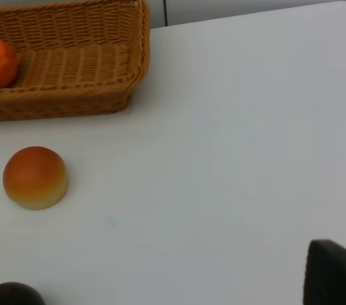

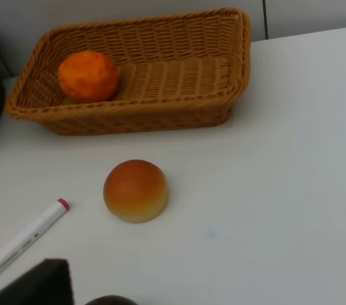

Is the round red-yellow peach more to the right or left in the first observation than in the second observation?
Left.
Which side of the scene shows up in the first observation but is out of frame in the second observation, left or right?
Right.
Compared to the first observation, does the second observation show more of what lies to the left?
Yes.
